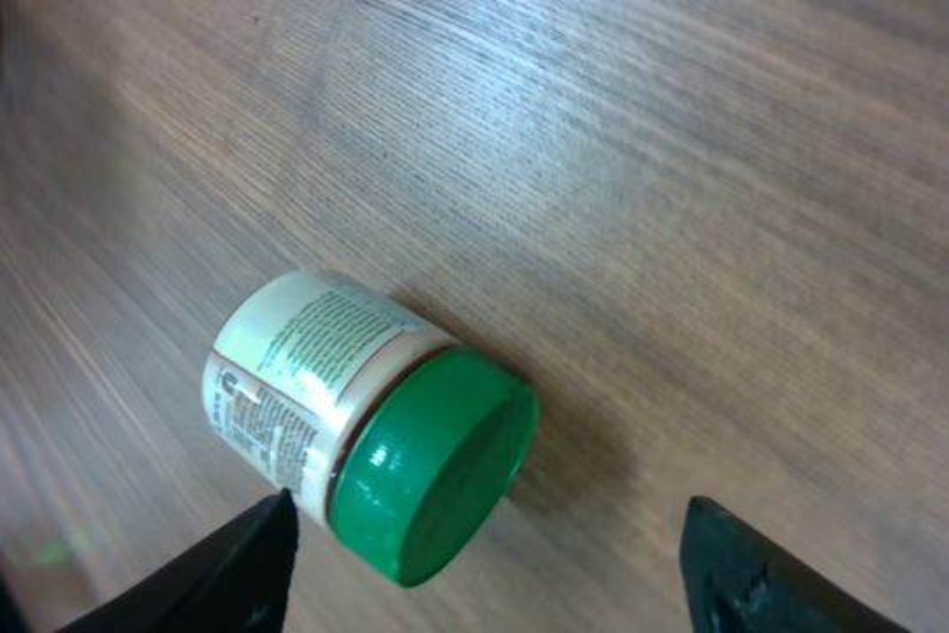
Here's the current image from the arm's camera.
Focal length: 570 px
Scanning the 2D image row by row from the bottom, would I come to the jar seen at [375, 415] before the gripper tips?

Nope

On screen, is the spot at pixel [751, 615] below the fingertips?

Yep

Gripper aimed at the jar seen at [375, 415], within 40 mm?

Yep

